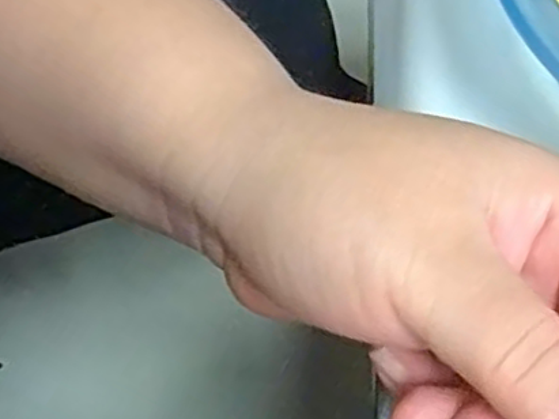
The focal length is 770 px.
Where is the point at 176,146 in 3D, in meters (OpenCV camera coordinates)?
(-0.024, -0.016, 0.196)

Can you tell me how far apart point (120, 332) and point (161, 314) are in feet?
0.127

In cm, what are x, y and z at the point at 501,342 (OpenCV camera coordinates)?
(4.5, 2.7, 15.4)

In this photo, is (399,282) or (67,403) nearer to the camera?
(399,282)

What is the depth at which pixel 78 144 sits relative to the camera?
225mm

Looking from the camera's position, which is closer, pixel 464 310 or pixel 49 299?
pixel 464 310

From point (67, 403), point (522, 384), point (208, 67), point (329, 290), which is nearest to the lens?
point (522, 384)

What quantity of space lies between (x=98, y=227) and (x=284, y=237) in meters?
0.623

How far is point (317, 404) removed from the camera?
2.406 feet

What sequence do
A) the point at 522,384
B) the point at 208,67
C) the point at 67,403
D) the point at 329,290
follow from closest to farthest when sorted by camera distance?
the point at 522,384, the point at 329,290, the point at 208,67, the point at 67,403

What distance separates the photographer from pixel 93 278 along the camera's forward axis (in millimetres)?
777

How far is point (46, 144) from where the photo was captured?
237mm

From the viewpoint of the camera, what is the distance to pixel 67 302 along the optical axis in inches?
30.46

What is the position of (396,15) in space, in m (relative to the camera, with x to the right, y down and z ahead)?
(0.054, -0.090, 0.350)

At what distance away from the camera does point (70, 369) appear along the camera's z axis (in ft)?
2.506

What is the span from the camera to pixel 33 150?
24.7 centimetres

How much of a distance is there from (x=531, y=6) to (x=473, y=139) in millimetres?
72

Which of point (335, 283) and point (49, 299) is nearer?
point (335, 283)

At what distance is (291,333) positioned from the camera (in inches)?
29.37

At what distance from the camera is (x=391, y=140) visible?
0.177 meters

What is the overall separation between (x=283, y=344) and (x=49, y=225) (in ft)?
1.193

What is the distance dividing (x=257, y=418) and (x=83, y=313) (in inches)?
7.40
